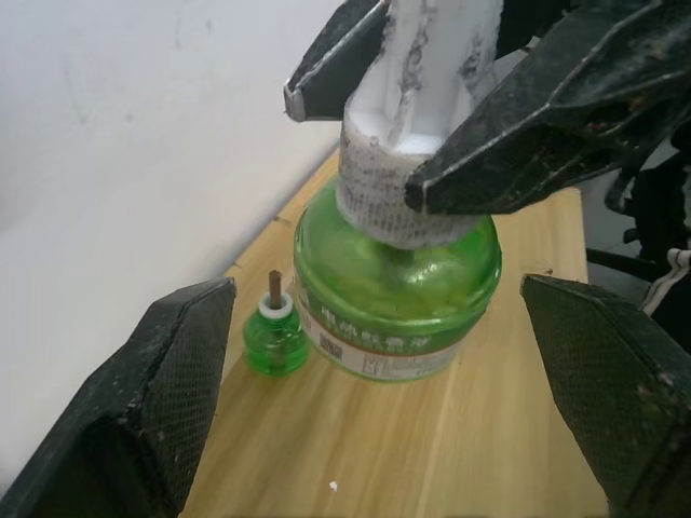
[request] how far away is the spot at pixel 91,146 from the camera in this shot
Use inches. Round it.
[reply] That's 8 inches.
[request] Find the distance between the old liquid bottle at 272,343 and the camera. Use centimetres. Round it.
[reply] The old liquid bottle at 272,343 sits about 28 centimetres away.
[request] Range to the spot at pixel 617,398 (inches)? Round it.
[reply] Looks like 3 inches.
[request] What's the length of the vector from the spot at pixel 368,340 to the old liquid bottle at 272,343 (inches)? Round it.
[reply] I get 8 inches.
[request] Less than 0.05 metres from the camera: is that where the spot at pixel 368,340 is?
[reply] no
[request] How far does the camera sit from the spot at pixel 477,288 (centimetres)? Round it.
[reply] Somewhere near 9 centimetres.
